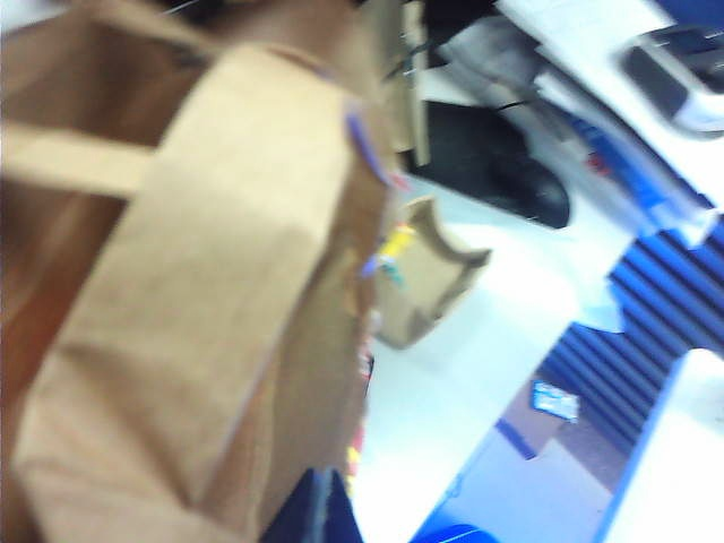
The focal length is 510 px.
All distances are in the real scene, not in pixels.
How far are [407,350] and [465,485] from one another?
0.857 metres

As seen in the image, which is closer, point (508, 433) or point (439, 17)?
point (439, 17)

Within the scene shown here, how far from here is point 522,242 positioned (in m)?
0.609

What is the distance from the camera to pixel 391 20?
50.9 centimetres

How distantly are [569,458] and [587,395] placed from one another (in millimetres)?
169

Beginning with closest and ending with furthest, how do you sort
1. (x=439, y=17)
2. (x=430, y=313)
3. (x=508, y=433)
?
(x=430, y=313)
(x=439, y=17)
(x=508, y=433)

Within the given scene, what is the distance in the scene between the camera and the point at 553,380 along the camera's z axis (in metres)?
1.380

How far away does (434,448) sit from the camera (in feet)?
1.476

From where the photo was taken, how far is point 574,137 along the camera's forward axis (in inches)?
26.82

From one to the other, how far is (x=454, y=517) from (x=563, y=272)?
79.5 cm

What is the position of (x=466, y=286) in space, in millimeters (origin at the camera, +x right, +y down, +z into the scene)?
(98, 14, 527)

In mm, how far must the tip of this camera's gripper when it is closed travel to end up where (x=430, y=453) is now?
376

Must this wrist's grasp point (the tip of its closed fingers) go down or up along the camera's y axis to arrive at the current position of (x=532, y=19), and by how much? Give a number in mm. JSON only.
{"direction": "up", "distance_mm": 355}

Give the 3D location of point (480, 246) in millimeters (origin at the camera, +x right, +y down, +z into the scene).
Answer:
(125, -31, 590)

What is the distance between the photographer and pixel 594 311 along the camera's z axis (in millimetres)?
583

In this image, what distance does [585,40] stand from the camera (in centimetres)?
66.6

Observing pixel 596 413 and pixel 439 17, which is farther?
pixel 596 413

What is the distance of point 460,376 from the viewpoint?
0.495 m

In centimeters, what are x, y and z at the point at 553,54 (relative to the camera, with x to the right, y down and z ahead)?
(22.4, -26.8, 63.4)

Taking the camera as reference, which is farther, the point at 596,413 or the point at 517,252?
the point at 596,413

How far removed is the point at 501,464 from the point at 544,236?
82.8 cm

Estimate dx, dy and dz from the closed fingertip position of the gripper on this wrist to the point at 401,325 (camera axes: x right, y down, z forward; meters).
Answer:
(0.038, 0.012, 0.397)

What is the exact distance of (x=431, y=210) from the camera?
54.9 centimetres

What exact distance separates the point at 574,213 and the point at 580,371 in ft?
2.506

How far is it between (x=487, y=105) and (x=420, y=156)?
0.200 meters

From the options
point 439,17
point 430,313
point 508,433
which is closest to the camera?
point 430,313
